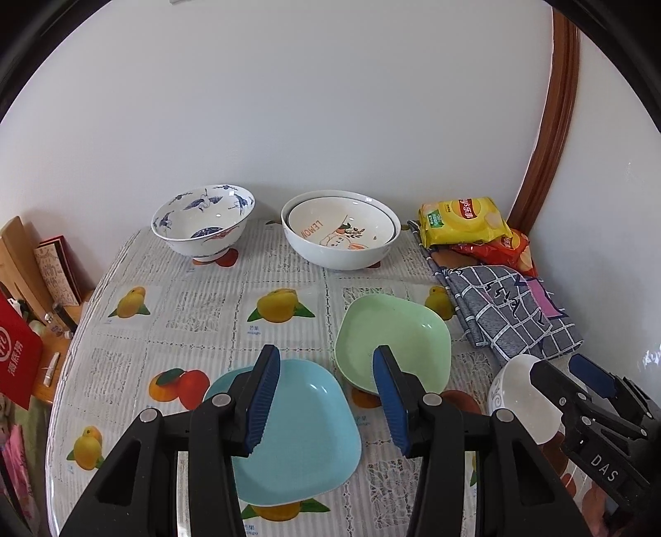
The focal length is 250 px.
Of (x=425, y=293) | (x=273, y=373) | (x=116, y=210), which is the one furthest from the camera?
(x=116, y=210)

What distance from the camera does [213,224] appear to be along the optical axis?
0.44 metres

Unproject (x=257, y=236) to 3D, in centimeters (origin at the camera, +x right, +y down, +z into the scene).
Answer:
(-13.0, -9.5, 45.9)

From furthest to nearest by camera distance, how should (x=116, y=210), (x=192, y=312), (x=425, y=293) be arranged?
(x=116, y=210)
(x=425, y=293)
(x=192, y=312)

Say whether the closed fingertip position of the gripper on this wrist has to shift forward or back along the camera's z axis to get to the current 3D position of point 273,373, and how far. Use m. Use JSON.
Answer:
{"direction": "back", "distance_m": 0.027}

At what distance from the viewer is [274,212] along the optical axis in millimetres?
508

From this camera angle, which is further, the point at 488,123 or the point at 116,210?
the point at 116,210

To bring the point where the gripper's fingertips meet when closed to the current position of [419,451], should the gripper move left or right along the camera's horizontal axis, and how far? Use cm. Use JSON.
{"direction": "right", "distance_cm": 2.9}

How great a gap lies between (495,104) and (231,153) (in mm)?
573

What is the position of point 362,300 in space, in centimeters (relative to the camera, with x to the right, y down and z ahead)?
(4.8, 1.8, 33.6)

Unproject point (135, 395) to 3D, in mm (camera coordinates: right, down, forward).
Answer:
(-235, 133, 224)

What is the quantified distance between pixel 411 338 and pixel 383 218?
225mm

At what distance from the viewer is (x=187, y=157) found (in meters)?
0.39

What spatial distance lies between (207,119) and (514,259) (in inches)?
25.36

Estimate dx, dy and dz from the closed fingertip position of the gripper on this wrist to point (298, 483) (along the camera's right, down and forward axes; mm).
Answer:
(-26, 151, 56)

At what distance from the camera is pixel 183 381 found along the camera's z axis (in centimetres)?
25.4

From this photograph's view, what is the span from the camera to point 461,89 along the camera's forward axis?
0.34 meters

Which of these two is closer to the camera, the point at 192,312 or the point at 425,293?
the point at 192,312

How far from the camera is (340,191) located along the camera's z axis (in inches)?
18.63

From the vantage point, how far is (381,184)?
493mm

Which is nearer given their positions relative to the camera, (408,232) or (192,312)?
(192,312)

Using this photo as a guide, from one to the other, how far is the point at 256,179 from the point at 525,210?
0.69 metres

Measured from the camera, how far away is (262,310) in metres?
0.33

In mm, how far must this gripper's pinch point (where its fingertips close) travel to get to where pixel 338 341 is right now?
160

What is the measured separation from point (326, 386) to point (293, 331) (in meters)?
0.10

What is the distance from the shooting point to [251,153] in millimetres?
414

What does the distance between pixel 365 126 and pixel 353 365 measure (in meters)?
0.41
